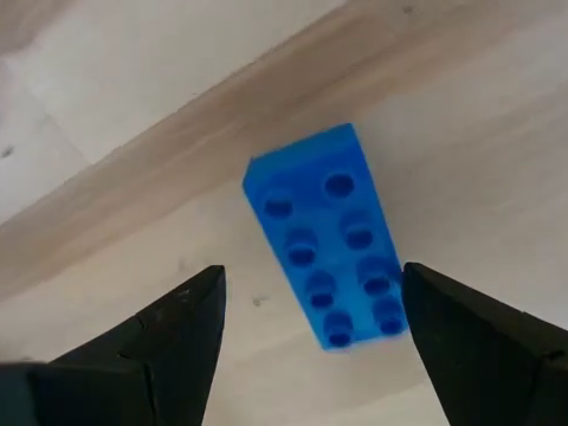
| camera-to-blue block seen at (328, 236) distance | 11 cm |
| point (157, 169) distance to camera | 13 cm |
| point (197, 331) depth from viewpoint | 8 cm |
